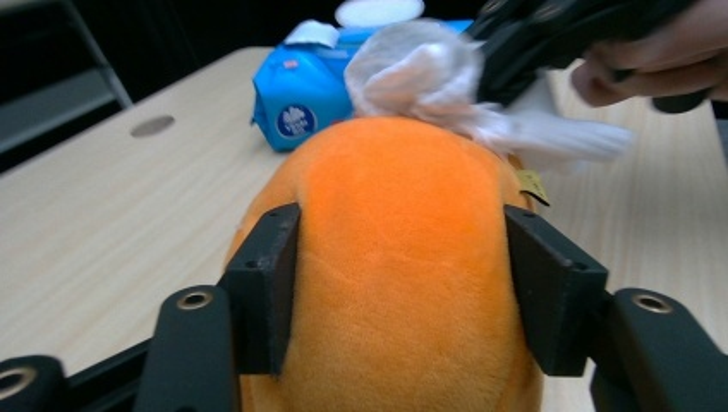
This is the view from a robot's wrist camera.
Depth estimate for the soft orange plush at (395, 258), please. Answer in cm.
8.1 cm
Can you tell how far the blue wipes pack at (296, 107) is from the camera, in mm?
302 mm
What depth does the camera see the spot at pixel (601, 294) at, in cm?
6.8 cm
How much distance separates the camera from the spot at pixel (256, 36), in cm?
134.2 cm
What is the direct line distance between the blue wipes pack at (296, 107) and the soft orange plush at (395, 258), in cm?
24.7 cm
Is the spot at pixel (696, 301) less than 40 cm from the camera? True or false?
True
